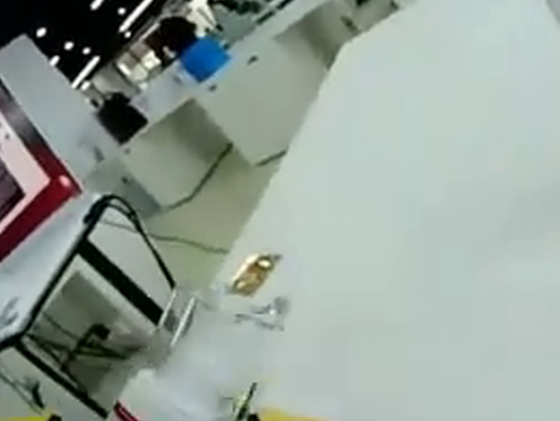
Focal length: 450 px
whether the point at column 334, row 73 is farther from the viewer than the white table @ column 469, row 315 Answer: yes
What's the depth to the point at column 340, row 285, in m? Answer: about 0.438 m
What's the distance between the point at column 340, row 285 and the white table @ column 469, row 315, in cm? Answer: about 15.4 cm
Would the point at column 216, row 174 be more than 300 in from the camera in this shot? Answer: no
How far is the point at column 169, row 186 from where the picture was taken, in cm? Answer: about 386.1 cm
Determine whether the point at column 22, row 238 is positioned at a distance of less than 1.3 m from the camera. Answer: yes
